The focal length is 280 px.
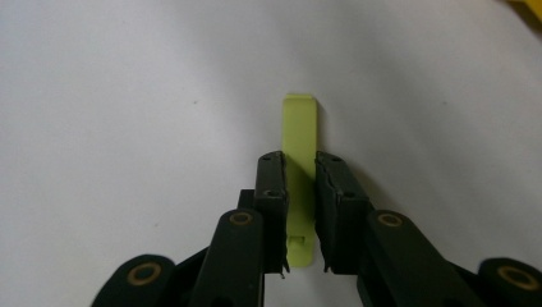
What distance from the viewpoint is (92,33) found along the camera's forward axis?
5.01 inches

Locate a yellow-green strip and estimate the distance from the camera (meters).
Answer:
(301, 137), 0.091 meters

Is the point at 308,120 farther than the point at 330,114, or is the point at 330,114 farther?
the point at 330,114

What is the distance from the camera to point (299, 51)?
0.393 feet

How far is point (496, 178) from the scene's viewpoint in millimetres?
109

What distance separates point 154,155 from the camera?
0.392ft

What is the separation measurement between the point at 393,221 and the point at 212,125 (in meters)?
0.080

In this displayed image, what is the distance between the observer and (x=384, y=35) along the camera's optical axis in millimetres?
118

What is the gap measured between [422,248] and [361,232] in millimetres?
16

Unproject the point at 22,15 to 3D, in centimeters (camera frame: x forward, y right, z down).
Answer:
(13.1, -11.7, -6.5)

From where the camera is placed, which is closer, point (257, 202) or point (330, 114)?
point (257, 202)

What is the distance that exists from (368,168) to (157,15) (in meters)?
0.115

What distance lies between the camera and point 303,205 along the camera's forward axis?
9.1 centimetres

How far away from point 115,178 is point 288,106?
82 mm

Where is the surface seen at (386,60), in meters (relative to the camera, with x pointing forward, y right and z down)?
(0.117, 0.049, -0.039)

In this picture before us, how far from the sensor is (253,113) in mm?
118

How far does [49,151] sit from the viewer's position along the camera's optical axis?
12.3cm

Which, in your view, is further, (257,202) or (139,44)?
(139,44)
